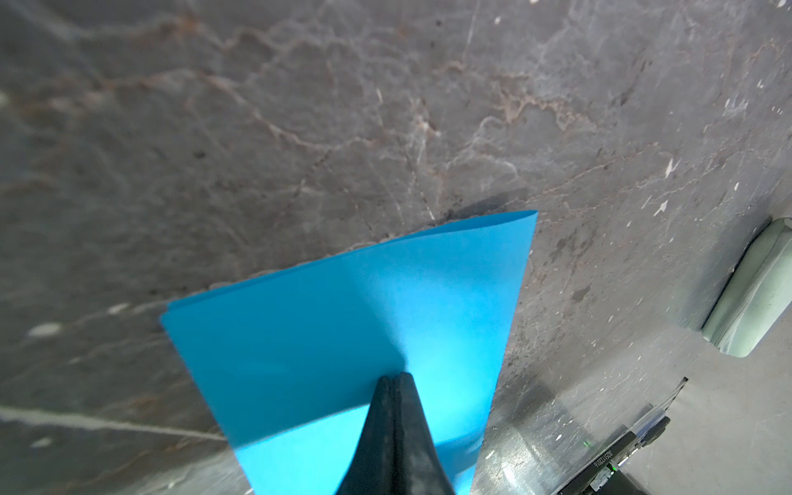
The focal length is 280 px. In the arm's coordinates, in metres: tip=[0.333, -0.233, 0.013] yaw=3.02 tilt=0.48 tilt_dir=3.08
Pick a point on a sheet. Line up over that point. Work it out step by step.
Sheet: at (342, 308)
Going straight down, the gripper lands at: (387, 386)
Error right in the image: about -0.014 m
Error up in the image: about 0.039 m
Image right, in the arm's axes = (cos(yaw), sin(yaw)) = (cos(3.02), sin(3.02)) = (-0.993, 0.121)
Image up, in the arm's axes = (-sin(yaw), cos(yaw)) = (-0.121, -0.993)
Move = error right * image right + error up * image up = -0.014 * (-0.993, 0.121) + 0.039 * (-0.121, -0.993) = (0.009, -0.040) m
Target = tip + move = (0.333, -0.233) + (0.009, -0.040) = (0.342, -0.273) m
Distance to move = sqrt(0.009^2 + (-0.040)^2) = 0.041 m
Lined up to begin with (within 0.02 m)? 0.041 >= 0.02, so no
